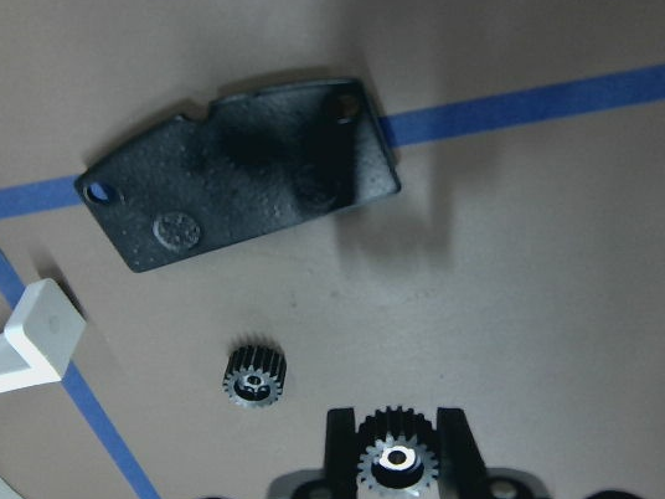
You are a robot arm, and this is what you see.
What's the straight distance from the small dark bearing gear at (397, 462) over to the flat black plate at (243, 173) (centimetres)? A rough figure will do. 9 cm.
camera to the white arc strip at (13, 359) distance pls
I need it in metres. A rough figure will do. 0.20 m.
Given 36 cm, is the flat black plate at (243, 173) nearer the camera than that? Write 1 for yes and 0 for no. 1
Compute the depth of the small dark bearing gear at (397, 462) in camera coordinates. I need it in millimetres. 128 mm.
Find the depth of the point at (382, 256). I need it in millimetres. 185 mm.
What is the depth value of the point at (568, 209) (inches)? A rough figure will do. 7 in.
